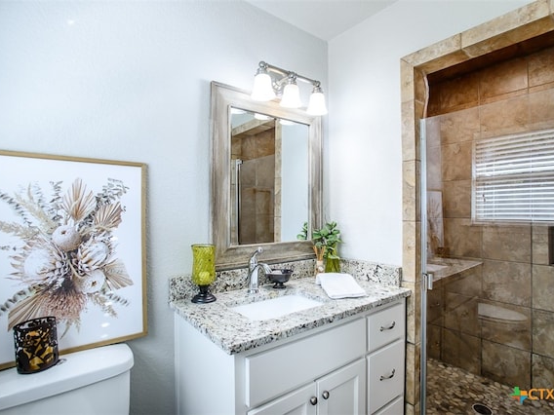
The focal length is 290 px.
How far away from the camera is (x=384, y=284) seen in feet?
5.42

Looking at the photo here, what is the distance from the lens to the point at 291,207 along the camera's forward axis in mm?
1841

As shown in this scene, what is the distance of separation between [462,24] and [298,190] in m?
1.19

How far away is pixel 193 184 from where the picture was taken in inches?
56.9

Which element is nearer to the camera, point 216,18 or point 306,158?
point 216,18

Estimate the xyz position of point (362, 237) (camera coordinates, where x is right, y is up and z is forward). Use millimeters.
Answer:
(540, -188, 1821)

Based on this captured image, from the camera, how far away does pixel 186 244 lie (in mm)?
1421

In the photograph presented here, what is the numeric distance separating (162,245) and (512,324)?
2.03 meters

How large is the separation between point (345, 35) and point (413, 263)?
1518 millimetres

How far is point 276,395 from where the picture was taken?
103 cm

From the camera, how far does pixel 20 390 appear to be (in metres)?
0.89

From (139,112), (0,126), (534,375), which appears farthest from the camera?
(534,375)

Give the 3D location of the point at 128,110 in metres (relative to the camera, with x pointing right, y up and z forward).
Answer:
(-0.65, 0.42, 1.28)

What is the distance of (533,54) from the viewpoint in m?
1.93

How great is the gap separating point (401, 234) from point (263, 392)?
1.08 metres

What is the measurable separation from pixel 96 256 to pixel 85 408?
52 cm

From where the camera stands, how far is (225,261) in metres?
1.53

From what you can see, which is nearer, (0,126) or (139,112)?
(0,126)

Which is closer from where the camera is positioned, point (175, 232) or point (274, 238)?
point (175, 232)

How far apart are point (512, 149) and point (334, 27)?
128cm

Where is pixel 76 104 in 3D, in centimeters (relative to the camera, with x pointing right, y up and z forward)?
(-80, 41, 117)

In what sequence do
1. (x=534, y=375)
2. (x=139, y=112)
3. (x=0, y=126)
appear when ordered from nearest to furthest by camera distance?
(x=0, y=126), (x=139, y=112), (x=534, y=375)

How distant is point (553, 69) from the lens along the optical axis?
1.85 meters
